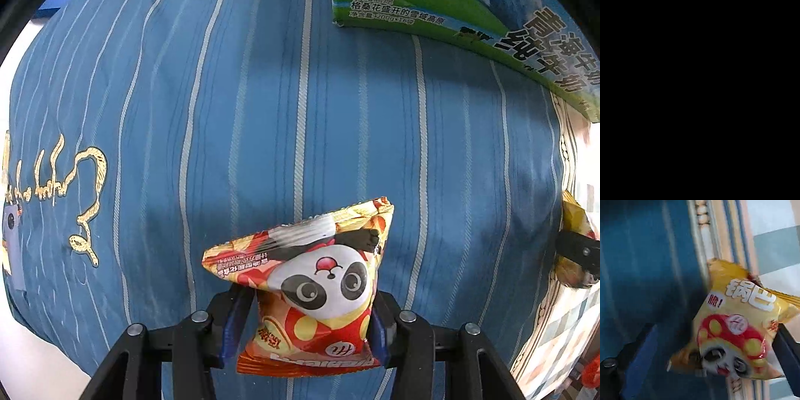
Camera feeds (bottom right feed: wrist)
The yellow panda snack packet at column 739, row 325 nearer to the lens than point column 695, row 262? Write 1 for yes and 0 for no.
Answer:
1
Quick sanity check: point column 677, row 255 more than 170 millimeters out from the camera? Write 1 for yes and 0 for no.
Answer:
0
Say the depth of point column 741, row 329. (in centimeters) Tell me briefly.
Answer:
Point column 741, row 329 is at a depth of 10.1 centimeters.
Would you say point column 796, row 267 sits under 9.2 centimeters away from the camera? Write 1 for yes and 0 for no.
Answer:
0
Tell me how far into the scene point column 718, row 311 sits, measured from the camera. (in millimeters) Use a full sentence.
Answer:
The distance from the camera to point column 718, row 311 is 108 millimeters.
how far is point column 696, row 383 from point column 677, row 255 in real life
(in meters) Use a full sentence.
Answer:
A string stretched from point column 677, row 255 to point column 696, row 383 would measure 0.118 meters.
